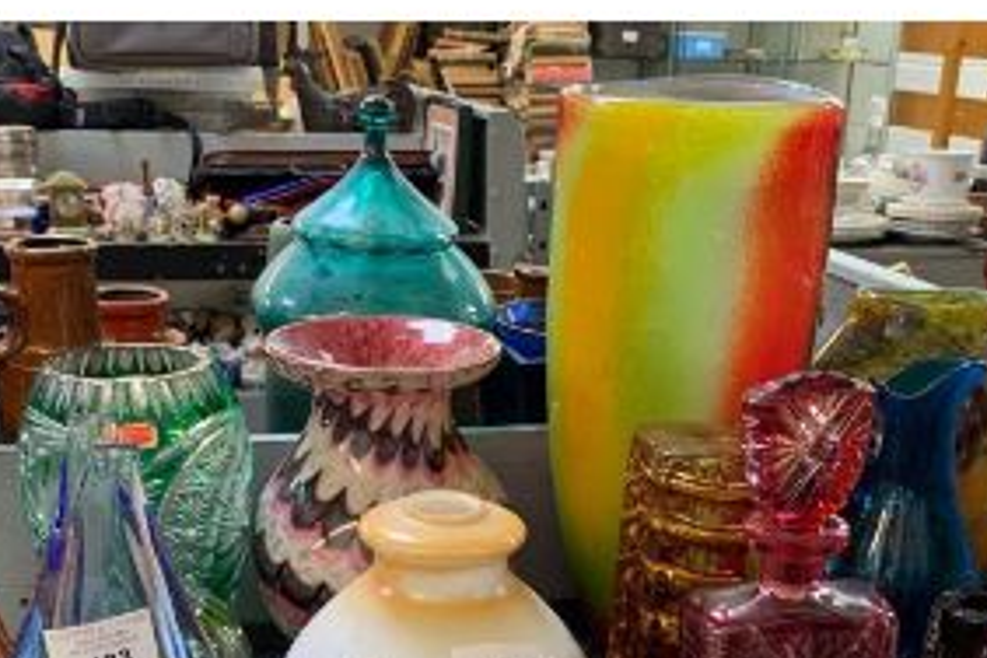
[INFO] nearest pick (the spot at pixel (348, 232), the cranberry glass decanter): the cranberry glass decanter
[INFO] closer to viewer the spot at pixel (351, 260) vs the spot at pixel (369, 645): the spot at pixel (369, 645)
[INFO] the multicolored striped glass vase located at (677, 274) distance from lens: 1.24m
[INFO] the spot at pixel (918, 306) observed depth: 1.31m
